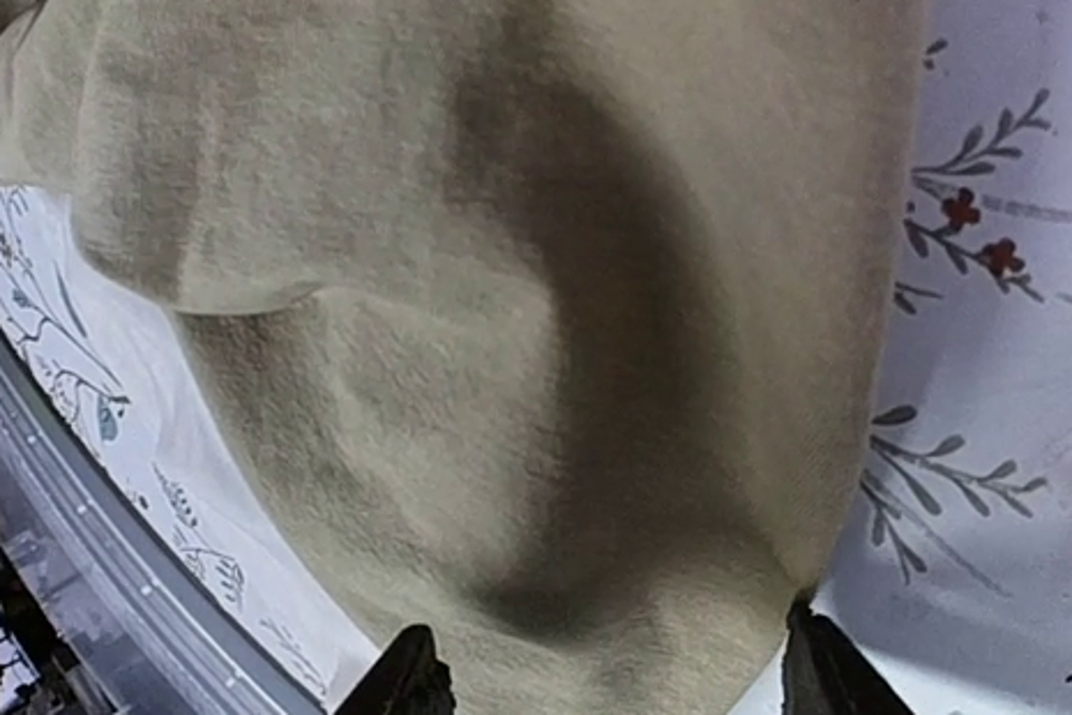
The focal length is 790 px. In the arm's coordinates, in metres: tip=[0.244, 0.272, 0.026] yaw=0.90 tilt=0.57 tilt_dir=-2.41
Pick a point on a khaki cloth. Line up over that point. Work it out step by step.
Khaki cloth: pixel (459, 54)
Going straight down, the gripper lands at: (633, 638)
Gap right in the picture ~ -0.018 m
Gap up in the picture ~ 0.074 m
Picture right, in the arm's axes = (cos(yaw), sin(yaw)) = (cos(0.90), sin(0.90)) = (0.622, 0.783)
Picture up, in the arm's axes = (-sin(yaw), cos(yaw)) = (-0.783, 0.622)
Move = gap right * picture right + gap up * picture up = -0.018 * (0.622, 0.783) + 0.074 * (-0.783, 0.622) = (-0.069, 0.032) m
Target = tip + move = (0.244, 0.272) + (-0.069, 0.032) = (0.175, 0.304) m
Length of the move = sqrt((-0.069)**2 + 0.032**2) = 0.076 m
Lined up before moving (within 0.02 m)? 0.076 >= 0.02, so no
